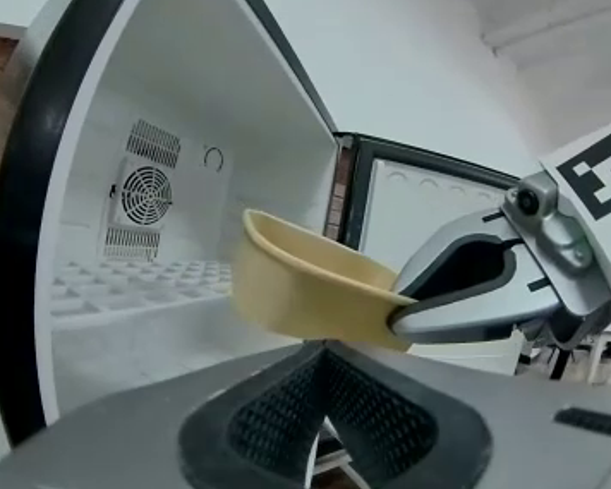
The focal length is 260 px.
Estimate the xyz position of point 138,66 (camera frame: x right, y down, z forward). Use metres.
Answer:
(-0.201, -0.202, 0.231)

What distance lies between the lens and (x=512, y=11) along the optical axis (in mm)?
1253

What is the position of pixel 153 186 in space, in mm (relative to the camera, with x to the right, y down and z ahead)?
(-218, -78, 336)

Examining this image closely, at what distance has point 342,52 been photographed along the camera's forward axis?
2.793 ft

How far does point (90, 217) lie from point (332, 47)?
0.997 meters

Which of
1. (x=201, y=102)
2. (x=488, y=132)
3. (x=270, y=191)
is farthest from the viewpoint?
(x=488, y=132)

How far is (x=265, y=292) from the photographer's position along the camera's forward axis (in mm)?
150

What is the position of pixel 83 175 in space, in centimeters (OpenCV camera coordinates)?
(-26.4, -7.2, 24.7)

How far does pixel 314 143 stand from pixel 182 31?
10.85 inches

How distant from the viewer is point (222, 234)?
0.491 meters

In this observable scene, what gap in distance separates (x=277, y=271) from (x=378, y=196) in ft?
1.052

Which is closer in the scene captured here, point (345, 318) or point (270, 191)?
point (345, 318)

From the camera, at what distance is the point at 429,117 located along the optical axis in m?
1.136

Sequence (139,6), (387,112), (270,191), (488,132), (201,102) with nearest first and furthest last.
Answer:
(139,6) → (201,102) → (270,191) → (387,112) → (488,132)

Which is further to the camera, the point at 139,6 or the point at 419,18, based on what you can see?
the point at 419,18

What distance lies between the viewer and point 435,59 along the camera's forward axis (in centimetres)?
111.6

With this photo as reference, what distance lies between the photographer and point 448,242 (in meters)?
0.174

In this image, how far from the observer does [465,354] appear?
40.4cm

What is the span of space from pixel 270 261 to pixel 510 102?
101.23 inches

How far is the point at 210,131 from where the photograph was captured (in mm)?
411

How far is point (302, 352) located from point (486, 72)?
7.436ft

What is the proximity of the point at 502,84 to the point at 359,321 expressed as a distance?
8.068 ft
